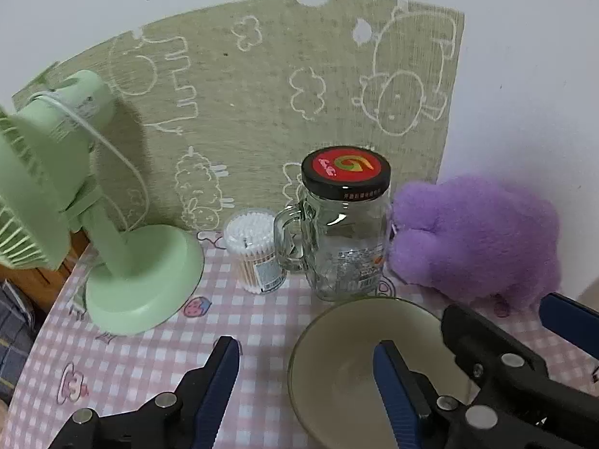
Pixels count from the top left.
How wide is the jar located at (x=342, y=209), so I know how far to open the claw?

The jar located at (x=342, y=209): about 9.6 cm.

